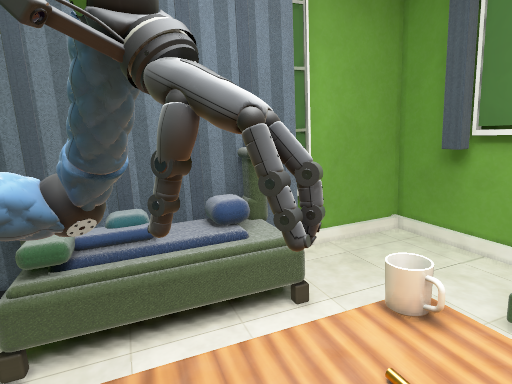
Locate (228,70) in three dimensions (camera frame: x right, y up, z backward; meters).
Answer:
(-0.201, 0.888, -2.375)

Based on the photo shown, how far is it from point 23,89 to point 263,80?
1562 mm

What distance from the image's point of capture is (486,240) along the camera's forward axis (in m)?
2.620

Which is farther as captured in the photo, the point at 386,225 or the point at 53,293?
the point at 386,225

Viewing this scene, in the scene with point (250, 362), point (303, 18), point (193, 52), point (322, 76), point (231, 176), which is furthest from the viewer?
point (322, 76)

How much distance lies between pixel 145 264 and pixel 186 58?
1.598 m

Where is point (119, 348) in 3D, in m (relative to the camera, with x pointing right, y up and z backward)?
(-0.711, -0.816, -1.693)

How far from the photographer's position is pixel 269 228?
2185mm

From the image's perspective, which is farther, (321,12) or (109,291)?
(321,12)

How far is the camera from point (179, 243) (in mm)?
1861

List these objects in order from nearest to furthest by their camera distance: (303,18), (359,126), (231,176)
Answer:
(231,176) → (303,18) → (359,126)

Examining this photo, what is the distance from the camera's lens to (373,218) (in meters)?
3.416

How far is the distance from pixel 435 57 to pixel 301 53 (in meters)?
1.225

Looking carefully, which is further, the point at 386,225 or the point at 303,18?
the point at 386,225

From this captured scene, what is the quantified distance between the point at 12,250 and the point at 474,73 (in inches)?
140.99

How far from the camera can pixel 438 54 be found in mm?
2873

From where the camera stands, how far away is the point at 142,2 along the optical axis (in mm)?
267

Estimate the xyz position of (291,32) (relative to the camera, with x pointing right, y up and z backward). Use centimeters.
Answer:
(27.5, 123.3, -251.1)

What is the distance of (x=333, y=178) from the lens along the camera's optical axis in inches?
124.06

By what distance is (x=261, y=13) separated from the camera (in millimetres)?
2402

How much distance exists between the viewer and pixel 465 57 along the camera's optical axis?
2478 mm

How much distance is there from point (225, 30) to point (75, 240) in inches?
67.10

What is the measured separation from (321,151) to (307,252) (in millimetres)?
947
